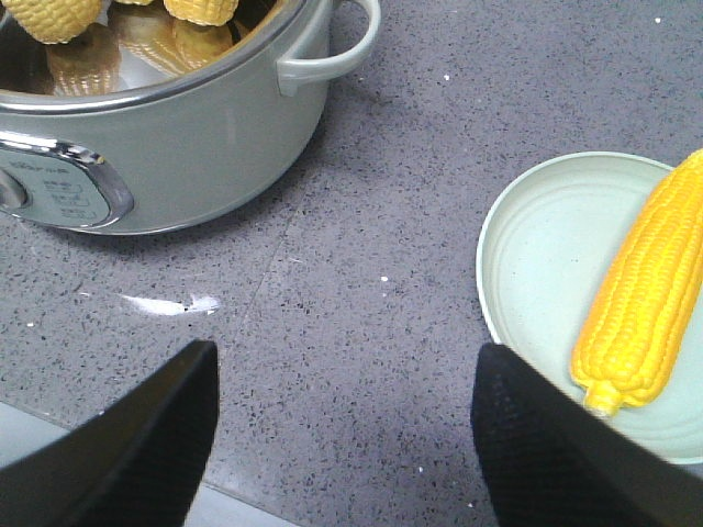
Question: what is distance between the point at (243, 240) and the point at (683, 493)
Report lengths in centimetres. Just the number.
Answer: 31.3

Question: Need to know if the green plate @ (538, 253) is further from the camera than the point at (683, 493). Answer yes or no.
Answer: Yes.

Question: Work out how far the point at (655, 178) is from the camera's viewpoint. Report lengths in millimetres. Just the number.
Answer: 377

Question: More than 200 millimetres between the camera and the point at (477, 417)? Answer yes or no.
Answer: No.

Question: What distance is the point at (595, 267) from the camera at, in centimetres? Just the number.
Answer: 36.2

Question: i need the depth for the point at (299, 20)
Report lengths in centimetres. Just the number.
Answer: 26.6

